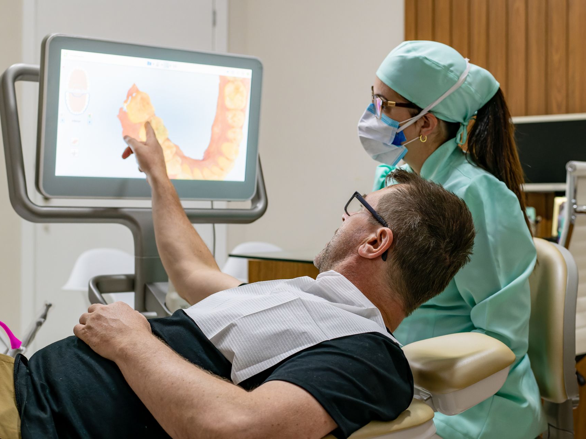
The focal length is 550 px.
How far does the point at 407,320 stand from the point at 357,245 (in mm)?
380

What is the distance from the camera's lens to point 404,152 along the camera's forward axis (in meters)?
1.49

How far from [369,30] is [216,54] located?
2753mm

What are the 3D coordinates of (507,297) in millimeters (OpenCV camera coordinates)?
(459, 168, 1167)

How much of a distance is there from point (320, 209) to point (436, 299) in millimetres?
2933

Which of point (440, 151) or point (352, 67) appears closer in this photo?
point (440, 151)

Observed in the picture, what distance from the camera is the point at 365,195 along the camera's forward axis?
113 cm

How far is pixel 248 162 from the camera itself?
1599 mm

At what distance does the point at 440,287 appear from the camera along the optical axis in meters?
1.04

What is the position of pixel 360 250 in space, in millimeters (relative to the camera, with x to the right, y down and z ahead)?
(126, 57, 1015)

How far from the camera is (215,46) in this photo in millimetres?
4102

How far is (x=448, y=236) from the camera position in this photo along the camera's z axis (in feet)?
3.34

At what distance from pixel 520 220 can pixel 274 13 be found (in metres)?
3.63

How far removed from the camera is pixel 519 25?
11.7 feet

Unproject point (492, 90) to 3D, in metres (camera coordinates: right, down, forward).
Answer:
(0.52, -0.34, 1.42)

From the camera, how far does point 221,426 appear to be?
673mm

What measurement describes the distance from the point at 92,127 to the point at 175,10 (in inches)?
110

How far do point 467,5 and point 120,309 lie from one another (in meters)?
3.53

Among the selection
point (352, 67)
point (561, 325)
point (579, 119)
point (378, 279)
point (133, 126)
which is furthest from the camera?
point (352, 67)

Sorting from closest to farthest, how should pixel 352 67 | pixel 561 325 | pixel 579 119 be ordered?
pixel 561 325 < pixel 579 119 < pixel 352 67

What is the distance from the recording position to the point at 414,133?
1.45 metres

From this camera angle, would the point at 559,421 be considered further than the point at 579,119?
No

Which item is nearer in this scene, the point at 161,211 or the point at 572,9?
the point at 161,211
